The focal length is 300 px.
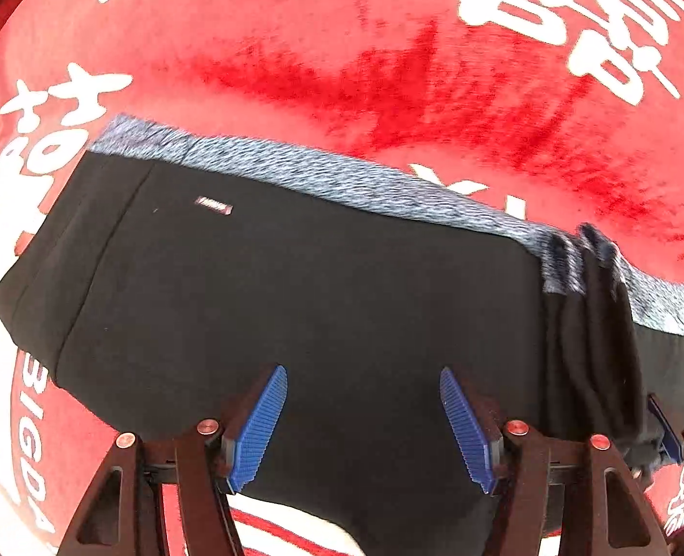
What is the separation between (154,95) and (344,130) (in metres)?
0.212

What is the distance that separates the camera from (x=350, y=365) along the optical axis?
0.471 feet

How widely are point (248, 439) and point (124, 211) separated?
0.600 feet

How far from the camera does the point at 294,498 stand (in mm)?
112

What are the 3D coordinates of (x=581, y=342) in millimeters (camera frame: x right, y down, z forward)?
(128, 33, 119)

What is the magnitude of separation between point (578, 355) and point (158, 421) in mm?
224

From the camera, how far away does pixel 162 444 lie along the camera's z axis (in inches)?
2.65

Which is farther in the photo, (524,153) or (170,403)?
(524,153)

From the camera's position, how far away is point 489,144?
0.212 meters

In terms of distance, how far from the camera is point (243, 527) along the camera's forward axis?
10.3 centimetres

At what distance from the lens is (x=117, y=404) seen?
0.120 m

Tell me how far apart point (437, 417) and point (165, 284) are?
0.547ft

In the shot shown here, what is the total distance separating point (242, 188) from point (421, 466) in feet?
0.640

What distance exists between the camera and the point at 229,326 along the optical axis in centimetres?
14.8

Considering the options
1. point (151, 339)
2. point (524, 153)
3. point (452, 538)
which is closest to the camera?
point (452, 538)

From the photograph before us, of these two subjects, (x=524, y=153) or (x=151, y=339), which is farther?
(x=524, y=153)

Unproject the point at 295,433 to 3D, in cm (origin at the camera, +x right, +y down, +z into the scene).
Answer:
(-2.3, 7.3, 12.6)

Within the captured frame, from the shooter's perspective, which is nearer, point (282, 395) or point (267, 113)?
point (282, 395)

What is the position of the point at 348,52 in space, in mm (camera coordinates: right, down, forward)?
(2, -165, 174)

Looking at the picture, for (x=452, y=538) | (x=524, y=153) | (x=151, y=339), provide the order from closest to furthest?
1. (x=452, y=538)
2. (x=151, y=339)
3. (x=524, y=153)

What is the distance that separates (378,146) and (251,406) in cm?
22.1

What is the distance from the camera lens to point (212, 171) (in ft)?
0.620

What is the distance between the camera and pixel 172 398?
12.9cm
